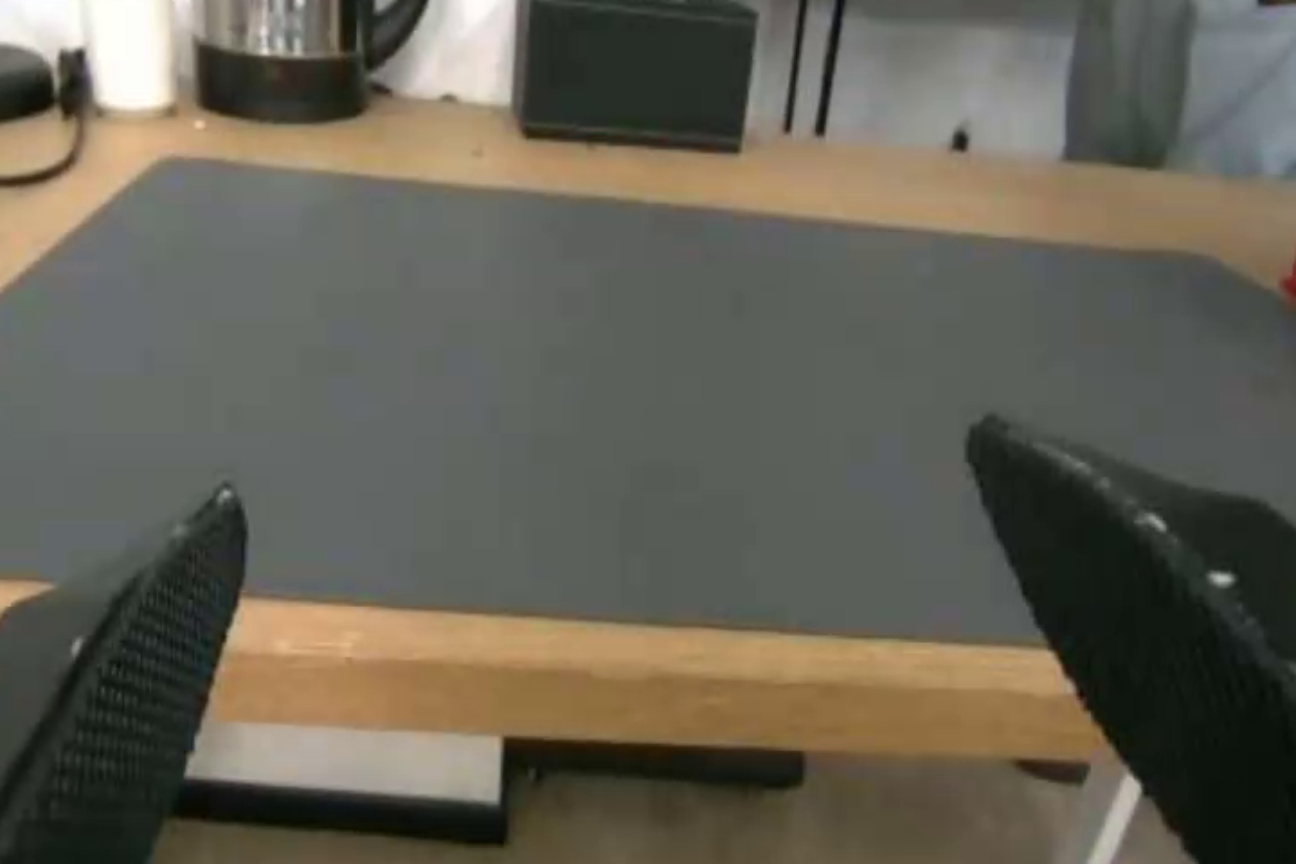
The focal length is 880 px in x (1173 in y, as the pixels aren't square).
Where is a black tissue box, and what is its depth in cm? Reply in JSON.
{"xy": [616, 69], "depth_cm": 76.0}
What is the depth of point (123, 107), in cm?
70.4
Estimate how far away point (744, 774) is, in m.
1.34
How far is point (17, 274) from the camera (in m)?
0.44
